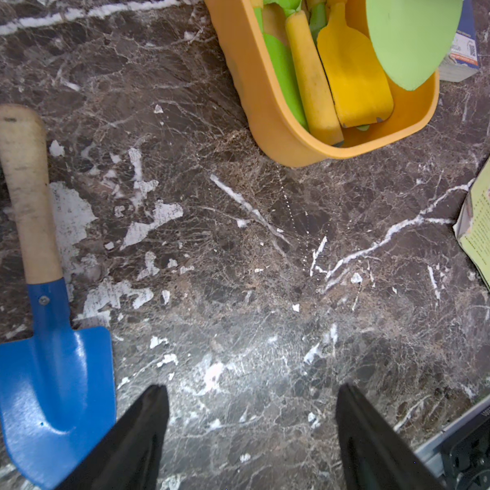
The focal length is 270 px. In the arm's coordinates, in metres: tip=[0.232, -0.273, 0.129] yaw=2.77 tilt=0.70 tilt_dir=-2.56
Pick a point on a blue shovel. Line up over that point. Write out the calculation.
Blue shovel: pixel (54, 370)
Where the gripper would land: (181, 331)
Error right in the picture ≈ -0.075 m
Error up in the picture ≈ -0.013 m
Picture right, in the arm's axes = (cos(yaw), sin(yaw)) = (cos(2.77), sin(2.77)) = (-0.932, 0.363)
Picture up, in the arm's axes = (-sin(yaw), cos(yaw)) = (-0.363, -0.932)
Move = error right × picture right + error up × picture up = -0.075 × (-0.932, 0.363) + (-0.013) × (-0.363, -0.932) = (0.075, -0.015) m
New position = tip + move = (0.232, -0.273) + (0.075, -0.015) = (0.307, -0.288) m
Distance to move = √(0.075² + (-0.015)²) = 0.076 m
Lined up before the move (within 0.02 m)? 0.076 ≥ 0.02, so no
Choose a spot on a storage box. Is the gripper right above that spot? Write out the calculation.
Storage box: pixel (291, 147)
Where the gripper would land: (181, 331)
Error right in the picture ≈ 0.063 m
Error up in the picture ≈ 0.120 m
Picture right, in the arm's axes = (cos(yaw), sin(yaw)) = (cos(2.77), sin(2.77)) = (-0.932, 0.363)
Picture up, in the arm's axes = (-sin(yaw), cos(yaw)) = (-0.363, -0.932)
Move = error right × picture right + error up × picture up = 0.063 × (-0.932, 0.363) + 0.120 × (-0.363, -0.932) = (-0.102, -0.089) m
New position = tip + move = (0.232, -0.273) + (-0.102, -0.089) = (0.130, -0.362) m
Distance to move = √((-0.102)² + (-0.089)²) = 0.135 m
Lined up (within 0.02 m)? 0.135 ≥ 0.02, so no
